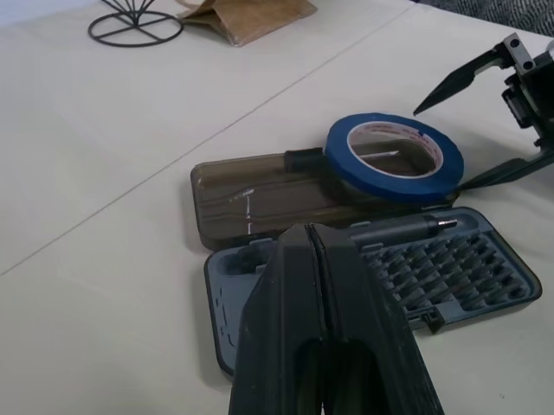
How far is pixel x=212, y=287 from me, looking through this camera, in centimetres? Tell me briefly. -> That's 20.0 centimetres.
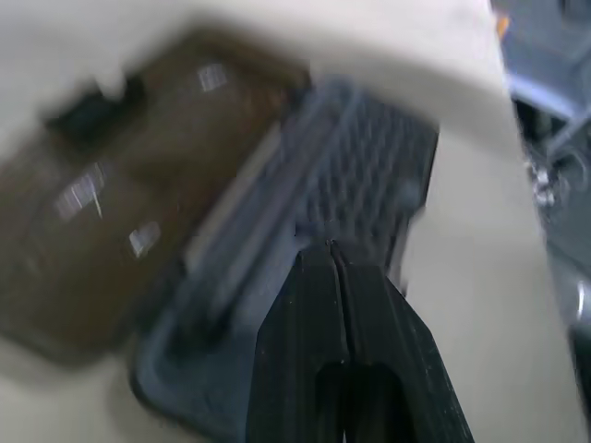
How far is pixel x=178, y=233 from me, looking through this camera, in centimetres? Tell me briefly. -> That's 14.7 centimetres.
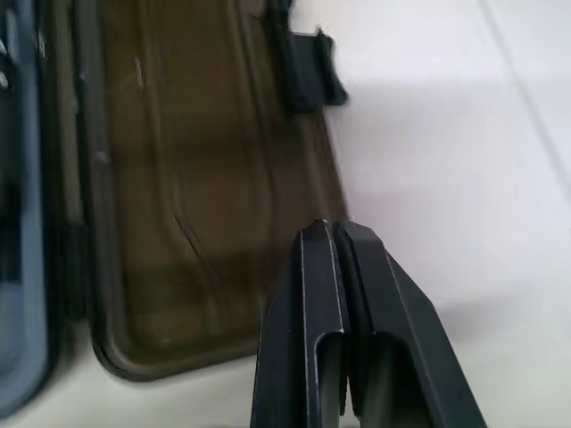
How far is pixel x=155, y=32 from me, looking through this camera, in centimetres? Tell me briefly. -> That's 13.0 centimetres.
